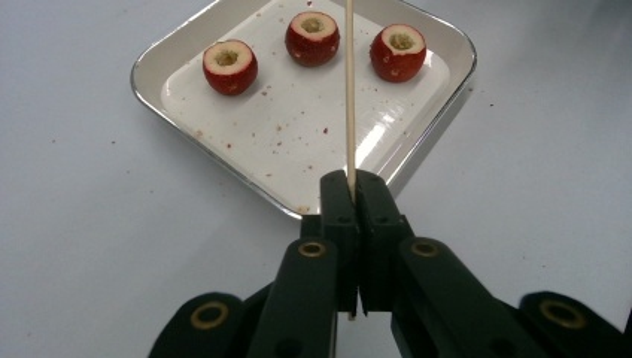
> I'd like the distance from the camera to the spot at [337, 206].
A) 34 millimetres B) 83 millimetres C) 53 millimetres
B) 83 millimetres
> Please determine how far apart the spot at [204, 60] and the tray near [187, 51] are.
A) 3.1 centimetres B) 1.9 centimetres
A) 3.1 centimetres
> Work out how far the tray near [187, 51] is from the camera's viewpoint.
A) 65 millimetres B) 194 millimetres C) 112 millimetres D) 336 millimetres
B) 194 millimetres
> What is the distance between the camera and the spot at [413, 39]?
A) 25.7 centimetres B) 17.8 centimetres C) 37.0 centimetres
B) 17.8 centimetres
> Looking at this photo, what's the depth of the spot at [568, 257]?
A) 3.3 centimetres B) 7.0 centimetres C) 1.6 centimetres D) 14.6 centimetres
D) 14.6 centimetres
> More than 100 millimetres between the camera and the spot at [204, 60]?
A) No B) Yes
B) Yes
